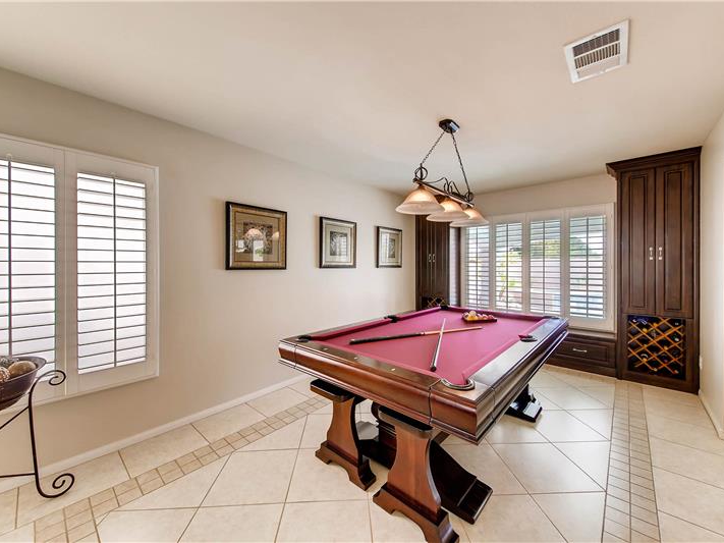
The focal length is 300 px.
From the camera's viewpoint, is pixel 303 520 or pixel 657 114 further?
pixel 657 114

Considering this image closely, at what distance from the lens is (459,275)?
16.9 feet

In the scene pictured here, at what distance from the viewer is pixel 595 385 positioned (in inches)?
133

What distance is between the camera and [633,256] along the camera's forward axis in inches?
134

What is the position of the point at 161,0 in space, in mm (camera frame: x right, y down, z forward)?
(-913, -1236, 1419)

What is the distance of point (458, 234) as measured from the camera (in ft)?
17.0

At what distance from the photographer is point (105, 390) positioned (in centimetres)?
230

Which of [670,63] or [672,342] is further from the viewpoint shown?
[672,342]

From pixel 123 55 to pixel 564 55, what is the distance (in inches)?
99.0

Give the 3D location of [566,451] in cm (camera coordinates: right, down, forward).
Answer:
(151, 132, 219)

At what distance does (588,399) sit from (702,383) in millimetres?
1129

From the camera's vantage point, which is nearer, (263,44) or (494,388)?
(494,388)

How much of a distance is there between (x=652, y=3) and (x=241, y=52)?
203cm

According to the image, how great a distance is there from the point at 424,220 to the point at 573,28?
3.88 metres

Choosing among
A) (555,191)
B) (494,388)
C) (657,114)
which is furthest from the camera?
(555,191)

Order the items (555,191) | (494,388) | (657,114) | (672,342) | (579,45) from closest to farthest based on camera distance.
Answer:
(494,388) < (579,45) < (657,114) < (672,342) < (555,191)

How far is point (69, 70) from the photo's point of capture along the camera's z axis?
1948 mm

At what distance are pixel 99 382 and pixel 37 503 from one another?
0.69 metres

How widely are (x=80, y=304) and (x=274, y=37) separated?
83.7 inches

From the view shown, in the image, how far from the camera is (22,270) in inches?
76.0

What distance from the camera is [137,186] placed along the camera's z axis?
94.6 inches

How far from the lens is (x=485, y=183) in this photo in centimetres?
437

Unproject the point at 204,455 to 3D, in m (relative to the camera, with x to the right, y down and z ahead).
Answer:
(-1.16, 1.36, 2.28)
